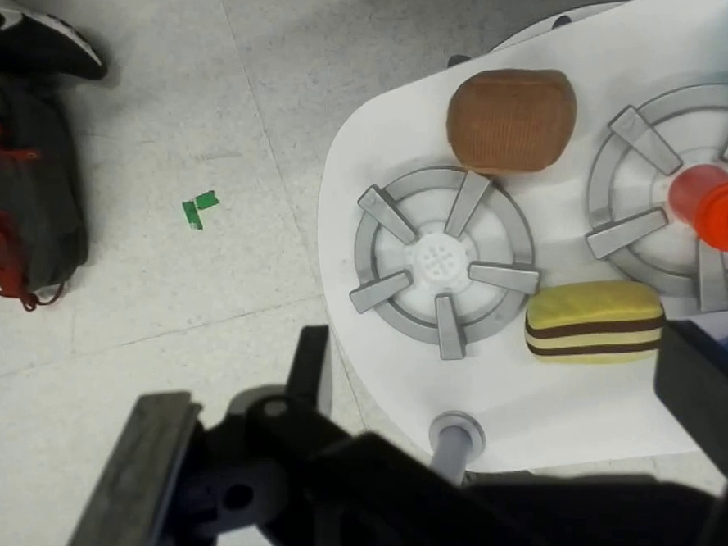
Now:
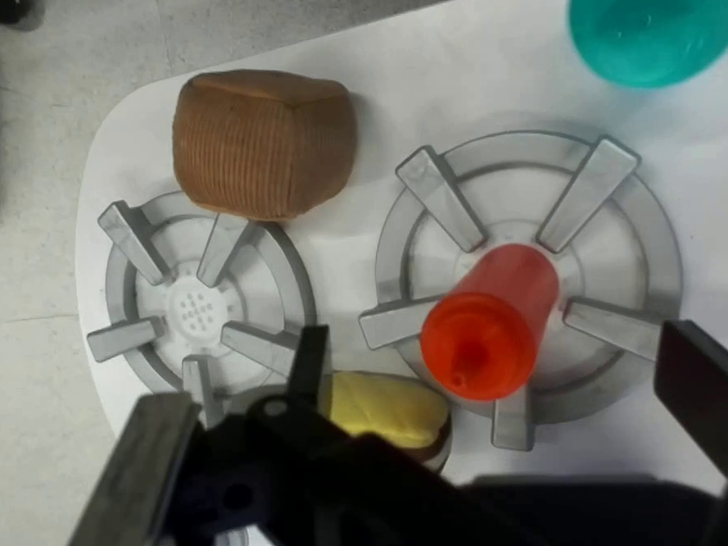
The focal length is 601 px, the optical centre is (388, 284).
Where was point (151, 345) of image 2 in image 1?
[394, 296]
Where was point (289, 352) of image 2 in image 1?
[529, 273]
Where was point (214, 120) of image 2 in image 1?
[501, 106]
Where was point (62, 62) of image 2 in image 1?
[147, 103]
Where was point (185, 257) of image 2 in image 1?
[423, 221]
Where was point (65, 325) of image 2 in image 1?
[172, 341]
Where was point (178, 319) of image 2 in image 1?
[422, 269]
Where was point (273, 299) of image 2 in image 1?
[500, 241]
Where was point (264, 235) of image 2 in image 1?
[493, 192]
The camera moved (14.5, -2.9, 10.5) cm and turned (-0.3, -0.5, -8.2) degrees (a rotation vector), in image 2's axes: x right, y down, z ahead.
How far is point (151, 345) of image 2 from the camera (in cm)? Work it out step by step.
In image 1: (394, 296)
Lens distortion: small
Without the rotation = (394, 296) rotated by (0.3, 0.5, 8.2) degrees = (398, 294)
Parallax in x = 398 − 151 = 247 px
Pixels from centre = 398 − 388 = 10 px
Depth = (focal length × move right − pixels from centre × move ahead) ÷ parallax = (601 × 14.5 − 10 × 10.5) ÷ 247 = (8714.5 − 105) ÷ 247 = 8609.5 ÷ 247 = 34.9 cm
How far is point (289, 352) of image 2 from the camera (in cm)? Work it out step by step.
In image 1: (529, 273)
Lens distortion: small
Without the rotation = (529, 273) rotated by (0.3, 0.5, 8.2) degrees = (535, 290)
Parallax in x = 535 − 289 = 246 px
Pixels from centre = 535 − 388 = 147 px
Depth = (focal length × move right − pixels from centre × move ahead) ÷ parallax = (601 × 14.5 − 147 × 10.5) ÷ 246 = (8714.5 − 1543.5) ÷ 246 = 7171 ÷ 246 = 29.2 cm
